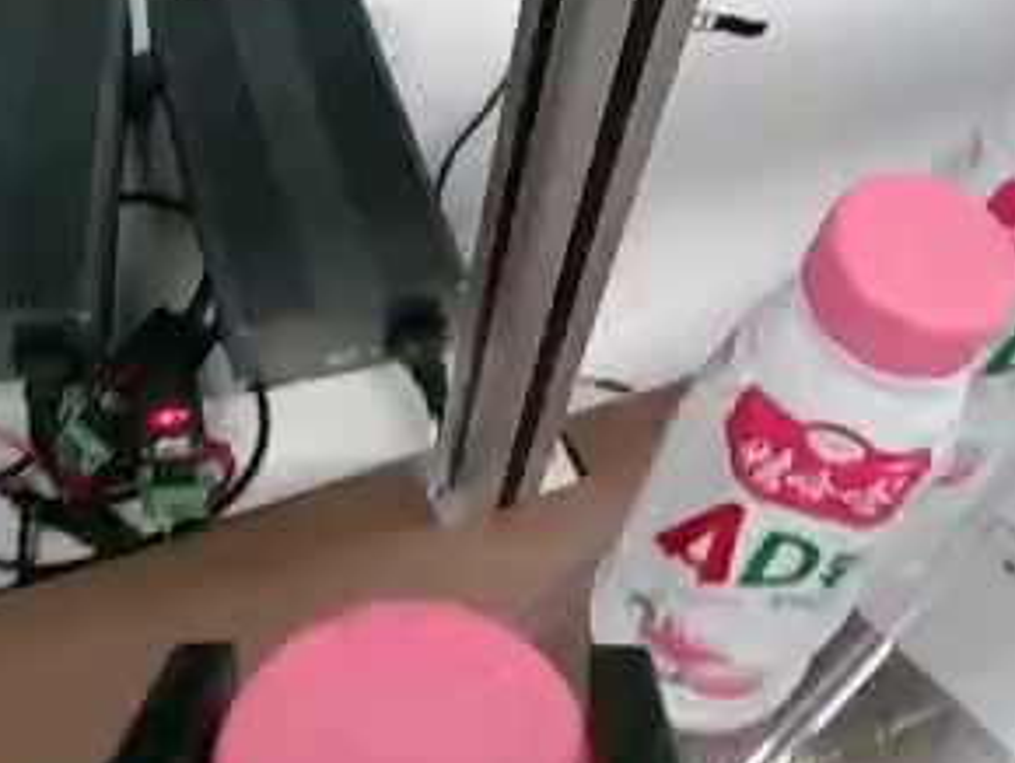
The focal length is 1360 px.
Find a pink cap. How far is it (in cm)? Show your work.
Location: (908, 271)
Opposite edges: (838, 204), (981, 348)
Span in the image = √((981 − 838)² + (348 − 204)²) = 203 px
Physical span ≈ 3.9 cm
Depth = focal length × physical span / span in the image = 1360 × 3.9 / 203 = 26.1 cm
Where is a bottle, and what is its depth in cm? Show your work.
Location: (813, 425)
Opposite edges: (692, 385), (904, 507)
Span in the image = √((904 − 692)² + (507 − 385)²) = 245 px
Physical span ≈ 5.5 cm
Depth = focal length × physical span / span in the image = 1360 × 5.5 / 245 = 30.5 cm
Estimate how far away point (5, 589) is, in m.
0.60
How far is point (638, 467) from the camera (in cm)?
67.0
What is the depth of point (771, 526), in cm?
30.9
